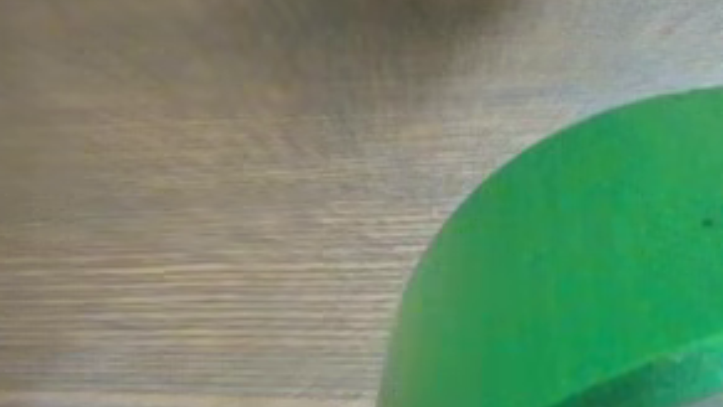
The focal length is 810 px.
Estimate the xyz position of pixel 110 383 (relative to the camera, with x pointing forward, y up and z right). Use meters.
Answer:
(0.233, -0.050, -0.070)

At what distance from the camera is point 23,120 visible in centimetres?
20.8

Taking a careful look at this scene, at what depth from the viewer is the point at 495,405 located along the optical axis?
64 mm

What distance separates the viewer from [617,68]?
0.188 m

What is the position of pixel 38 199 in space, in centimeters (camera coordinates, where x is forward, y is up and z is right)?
(21.5, 0.1, -8.4)

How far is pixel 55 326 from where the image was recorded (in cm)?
22.8

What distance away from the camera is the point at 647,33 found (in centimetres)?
18.5

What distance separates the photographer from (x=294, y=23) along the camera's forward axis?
0.192 m

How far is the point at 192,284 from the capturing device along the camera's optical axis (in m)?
0.219

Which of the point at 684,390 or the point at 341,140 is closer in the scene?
the point at 684,390

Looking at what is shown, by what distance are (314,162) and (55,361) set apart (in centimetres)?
9.6

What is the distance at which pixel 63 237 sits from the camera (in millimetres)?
218

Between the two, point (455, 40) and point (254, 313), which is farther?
point (254, 313)

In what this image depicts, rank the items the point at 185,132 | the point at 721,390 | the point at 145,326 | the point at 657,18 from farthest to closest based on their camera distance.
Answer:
1. the point at 145,326
2. the point at 185,132
3. the point at 657,18
4. the point at 721,390

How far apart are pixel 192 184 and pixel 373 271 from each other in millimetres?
52

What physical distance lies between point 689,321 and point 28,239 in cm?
19.6

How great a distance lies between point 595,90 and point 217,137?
9.4 centimetres

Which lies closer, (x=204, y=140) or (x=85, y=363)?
(x=204, y=140)

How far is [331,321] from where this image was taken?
21.9 centimetres

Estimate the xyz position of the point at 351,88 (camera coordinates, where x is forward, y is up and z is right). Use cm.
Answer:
(19.6, 2.8, -0.2)

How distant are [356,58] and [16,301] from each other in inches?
4.60

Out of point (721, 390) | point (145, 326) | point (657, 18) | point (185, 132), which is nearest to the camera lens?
point (721, 390)
